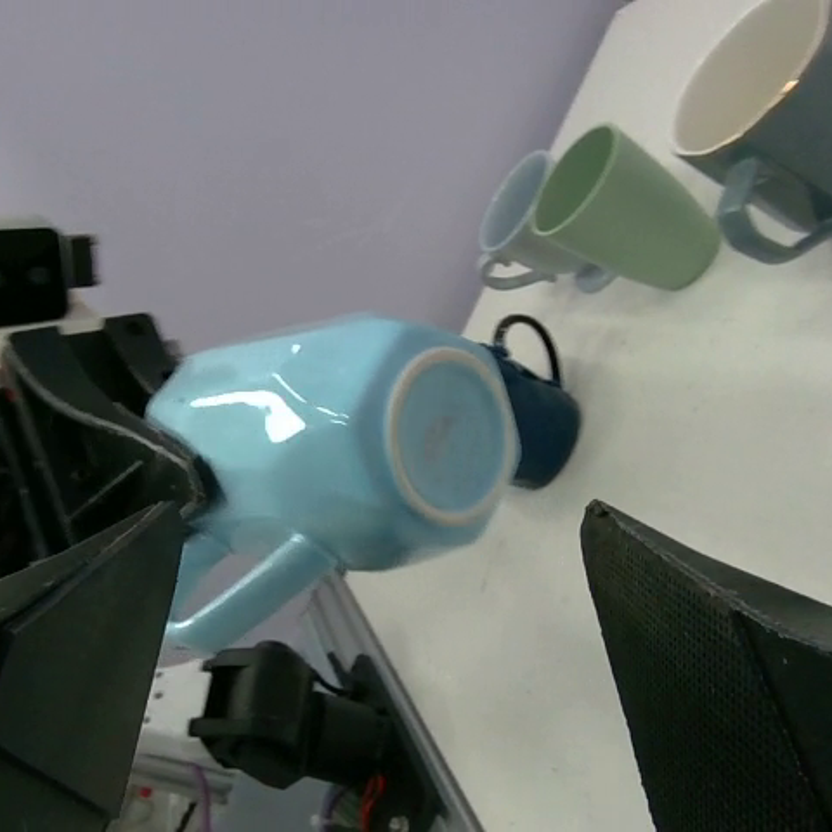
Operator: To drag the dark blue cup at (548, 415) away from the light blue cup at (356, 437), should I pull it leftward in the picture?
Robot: no
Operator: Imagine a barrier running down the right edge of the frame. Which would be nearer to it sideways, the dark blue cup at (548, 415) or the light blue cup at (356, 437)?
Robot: the dark blue cup
